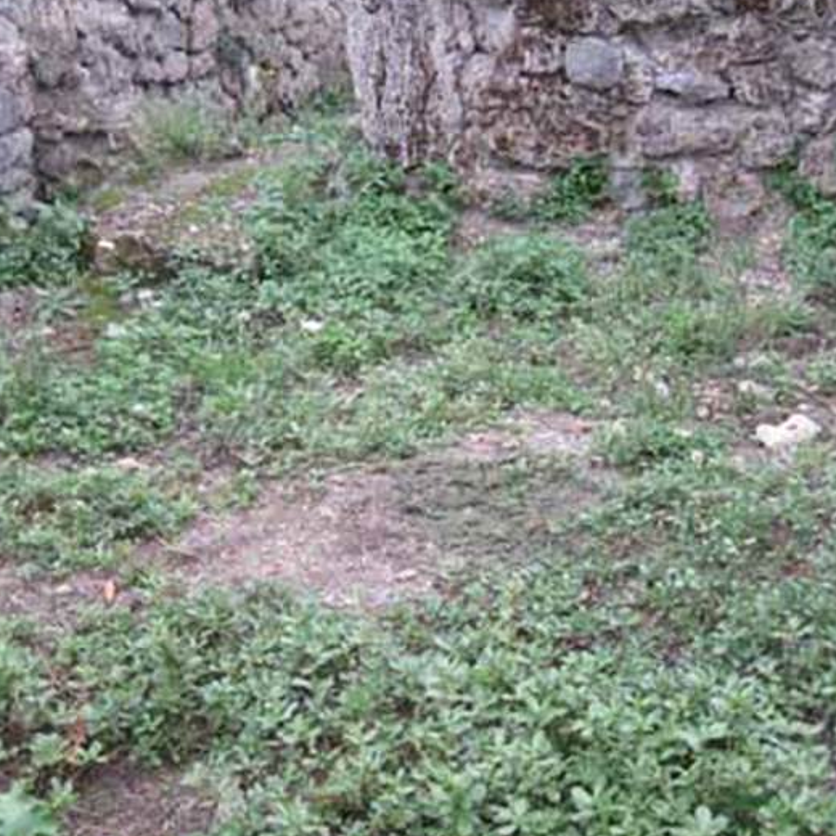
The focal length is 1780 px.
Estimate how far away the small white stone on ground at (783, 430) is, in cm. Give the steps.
Opposite edges: (757, 442), (817, 422)
Physical size ≈ 16.8 cm
Size in the image = √((817 − 757)² + (442 − 422)²) = 63 px
Depth = focal length × physical size / size in the image = 1780 × 16.8 / 63 = 474.7 cm
